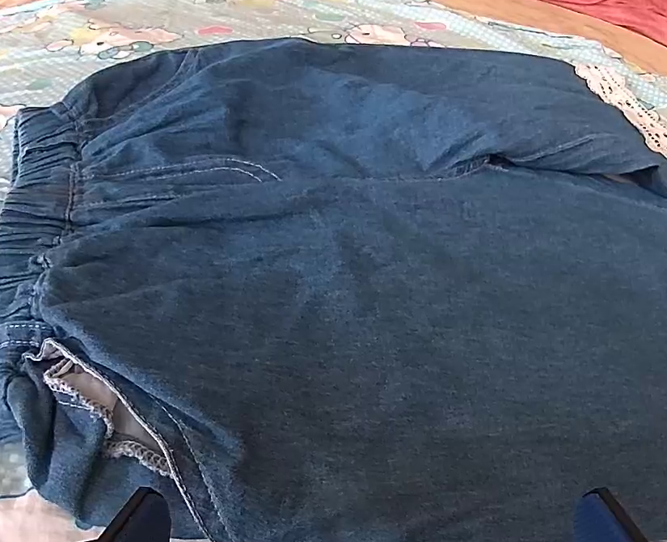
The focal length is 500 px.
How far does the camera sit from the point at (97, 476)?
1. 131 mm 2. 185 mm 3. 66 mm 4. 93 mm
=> 1. 131 mm
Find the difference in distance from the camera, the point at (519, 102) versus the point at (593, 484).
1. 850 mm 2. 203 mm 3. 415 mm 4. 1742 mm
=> 2. 203 mm
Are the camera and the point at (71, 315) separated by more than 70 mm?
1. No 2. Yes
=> 2. Yes
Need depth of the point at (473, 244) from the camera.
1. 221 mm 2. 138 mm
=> 1. 221 mm
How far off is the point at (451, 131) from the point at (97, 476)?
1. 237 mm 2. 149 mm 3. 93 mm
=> 1. 237 mm
